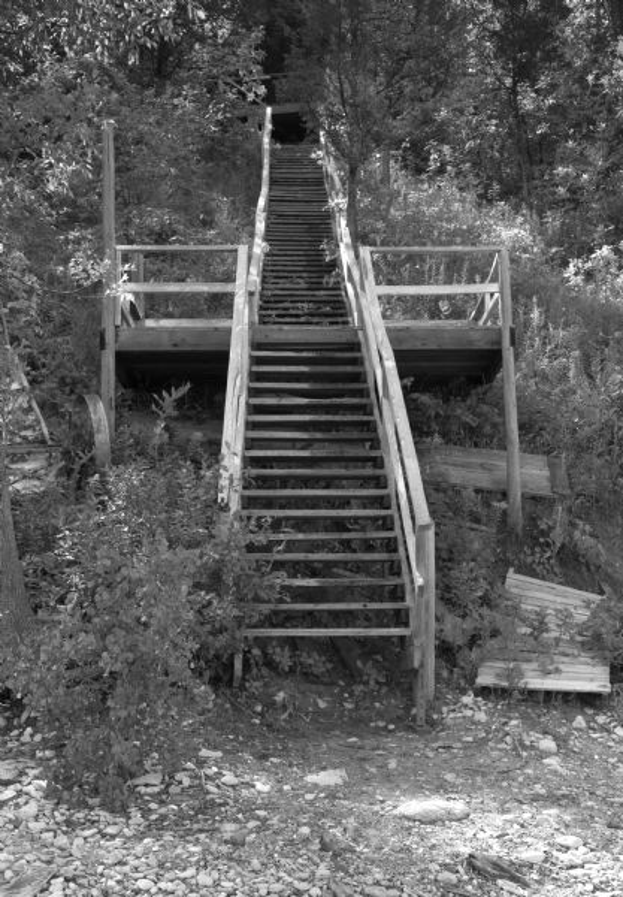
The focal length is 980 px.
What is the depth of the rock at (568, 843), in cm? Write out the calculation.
Endpoints: (554, 842), (582, 842)
Actual span ~ 13.3 cm
Span in pixels = 582 - 554 = 28 px
Distance from the camera = focal length * actual span / span in pixels = 980 * 13.3 / 28 = 465.5 cm
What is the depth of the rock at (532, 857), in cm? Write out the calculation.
Endpoints: (516, 855), (545, 857)
Actual span ~ 12.7 cm
Span in pixels = sqrt((545 - 516)**2 + (857 - 855)**2) = 29 px
Distance from the camera = focal length * actual span / span in pixels = 980 * 12.7 / 29 = 429.2 cm
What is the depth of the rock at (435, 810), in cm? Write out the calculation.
Endpoints: (394, 813), (468, 807)
Actual span ~ 36.0 cm
Span in pixels = sqrt((468 - 394)**2 + (813 - 807)**2) = 74 px
Distance from the camera = focal length * actual span / span in pixels = 980 * 36.0 / 74 = 476.8 cm
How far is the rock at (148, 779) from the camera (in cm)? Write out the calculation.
Endpoints: (131, 780), (162, 779)
Actual span ~ 15.1 cm
Span in pixels = sqrt((162 - 131)**2 + (780 - 779)**2) = 31 px
Distance from the camera = focal length * actual span / span in pixels = 980 * 15.1 / 31 = 477.4 cm
